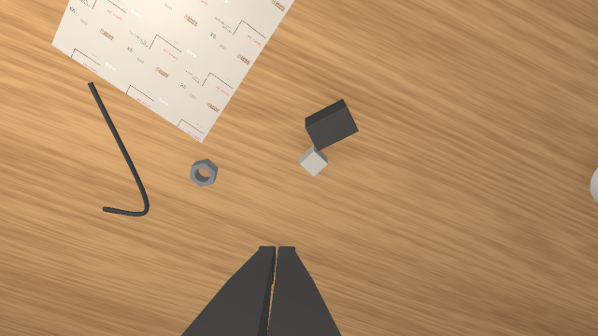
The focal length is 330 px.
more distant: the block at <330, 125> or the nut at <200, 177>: nut
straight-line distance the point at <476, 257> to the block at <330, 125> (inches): 12.9
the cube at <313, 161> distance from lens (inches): 16.8
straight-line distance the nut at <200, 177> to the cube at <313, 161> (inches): 6.3
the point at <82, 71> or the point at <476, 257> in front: point at <82, 71>
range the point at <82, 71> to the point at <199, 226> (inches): 10.1
